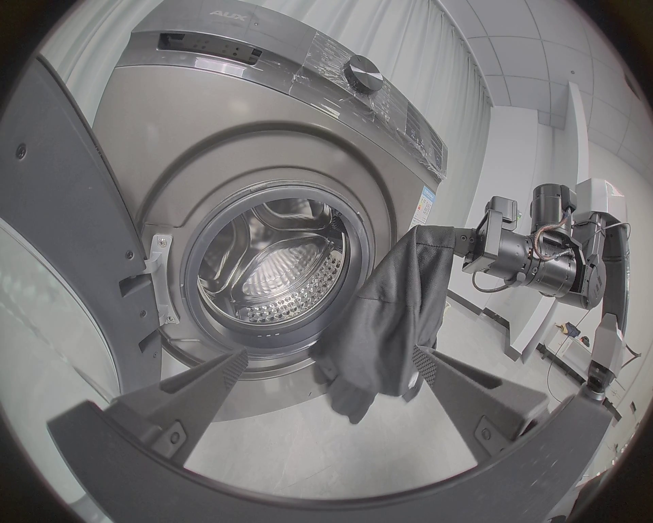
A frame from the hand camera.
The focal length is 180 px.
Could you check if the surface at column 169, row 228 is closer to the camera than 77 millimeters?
Nope.
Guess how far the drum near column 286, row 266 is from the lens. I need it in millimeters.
606 millimeters.
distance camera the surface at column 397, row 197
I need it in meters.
0.310 meters.
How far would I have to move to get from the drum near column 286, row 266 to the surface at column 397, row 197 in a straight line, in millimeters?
426 millimeters.
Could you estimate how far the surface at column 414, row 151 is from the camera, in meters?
0.274 meters.
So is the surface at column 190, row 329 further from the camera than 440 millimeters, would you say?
Nope.
